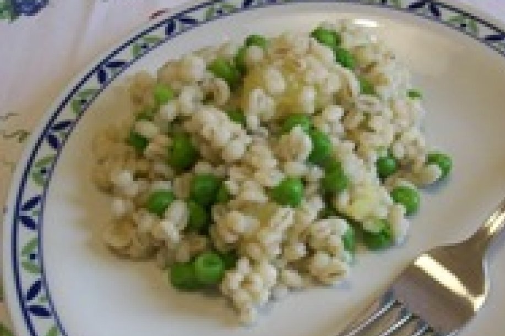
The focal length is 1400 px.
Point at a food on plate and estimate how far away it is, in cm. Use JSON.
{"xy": [269, 163], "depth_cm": 51.5}
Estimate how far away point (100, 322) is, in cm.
50.1
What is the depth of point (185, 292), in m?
0.51
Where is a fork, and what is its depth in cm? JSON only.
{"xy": [463, 262], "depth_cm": 51.5}
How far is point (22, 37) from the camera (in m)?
0.62
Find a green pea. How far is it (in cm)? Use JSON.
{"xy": [182, 152], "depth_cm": 52.8}
